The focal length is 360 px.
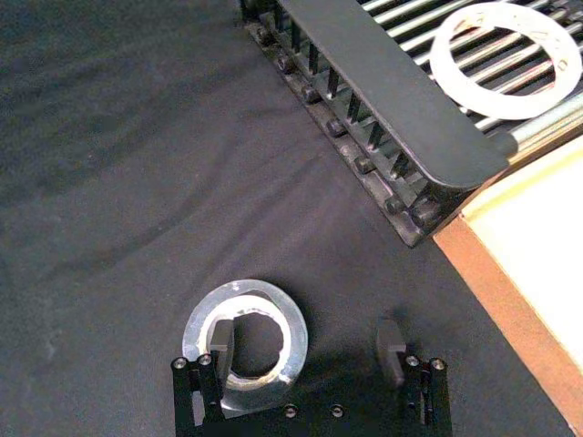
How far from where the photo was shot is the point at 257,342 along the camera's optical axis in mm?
191

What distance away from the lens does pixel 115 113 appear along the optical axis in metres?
0.250

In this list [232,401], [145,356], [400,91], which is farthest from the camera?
[145,356]

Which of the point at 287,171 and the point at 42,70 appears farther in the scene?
the point at 42,70

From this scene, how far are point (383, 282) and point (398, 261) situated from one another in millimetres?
16

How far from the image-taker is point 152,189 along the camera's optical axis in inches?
8.92

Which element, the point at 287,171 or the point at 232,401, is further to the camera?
the point at 287,171

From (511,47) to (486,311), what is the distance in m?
0.196

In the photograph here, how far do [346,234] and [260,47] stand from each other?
16.1 cm

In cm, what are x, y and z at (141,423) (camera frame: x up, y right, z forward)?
(-10.0, -7.6, 17.7)

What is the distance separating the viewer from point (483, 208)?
0.714ft

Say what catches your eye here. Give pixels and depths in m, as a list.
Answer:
- brown box (510, 282): 0.169 m
- silver tape (243, 296): 0.183 m
- white tape (444, 61): 0.234 m
- black box (401, 109): 0.142 m

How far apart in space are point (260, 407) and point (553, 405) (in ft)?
0.480

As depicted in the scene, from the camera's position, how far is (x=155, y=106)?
25.1 centimetres

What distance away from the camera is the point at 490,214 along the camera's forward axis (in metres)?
0.217

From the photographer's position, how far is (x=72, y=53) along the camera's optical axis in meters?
0.272

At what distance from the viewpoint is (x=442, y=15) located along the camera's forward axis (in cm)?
26.6

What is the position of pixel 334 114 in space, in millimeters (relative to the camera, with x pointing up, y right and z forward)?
(71, 27, 232)
